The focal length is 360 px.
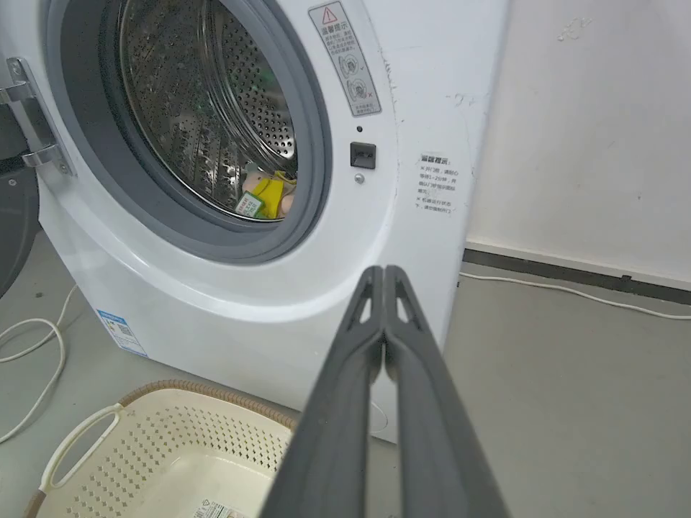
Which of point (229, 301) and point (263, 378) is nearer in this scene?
point (229, 301)

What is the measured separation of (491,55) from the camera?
8.32 inches

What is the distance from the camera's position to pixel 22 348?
77.9cm

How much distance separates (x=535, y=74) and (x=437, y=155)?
1.820 ft

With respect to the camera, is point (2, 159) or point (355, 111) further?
point (2, 159)

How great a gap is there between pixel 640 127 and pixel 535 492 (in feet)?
2.199

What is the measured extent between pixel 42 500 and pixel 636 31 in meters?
1.078

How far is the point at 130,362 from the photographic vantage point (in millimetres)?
734

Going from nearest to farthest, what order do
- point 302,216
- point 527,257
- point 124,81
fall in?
point 302,216 < point 124,81 < point 527,257

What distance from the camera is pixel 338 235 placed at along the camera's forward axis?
0.367 metres

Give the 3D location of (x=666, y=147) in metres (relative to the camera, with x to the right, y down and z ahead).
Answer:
(0.611, -0.215, 0.609)

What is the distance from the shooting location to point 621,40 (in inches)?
21.96

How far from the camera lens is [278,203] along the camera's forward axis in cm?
57.7

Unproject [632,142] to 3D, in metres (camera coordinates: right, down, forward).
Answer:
(0.555, -0.228, 0.629)

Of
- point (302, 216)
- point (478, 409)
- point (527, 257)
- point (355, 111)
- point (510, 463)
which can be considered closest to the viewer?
point (355, 111)

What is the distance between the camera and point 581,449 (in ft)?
1.774

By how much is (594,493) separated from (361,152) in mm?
603

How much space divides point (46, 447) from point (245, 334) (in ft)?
1.416

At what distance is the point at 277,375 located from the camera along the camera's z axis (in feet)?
1.799

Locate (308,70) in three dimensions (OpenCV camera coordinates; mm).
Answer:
(-30, -152, 285)

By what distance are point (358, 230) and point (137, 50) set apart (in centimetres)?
38.7

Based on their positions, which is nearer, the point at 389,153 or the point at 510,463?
the point at 389,153

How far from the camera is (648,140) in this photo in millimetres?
617
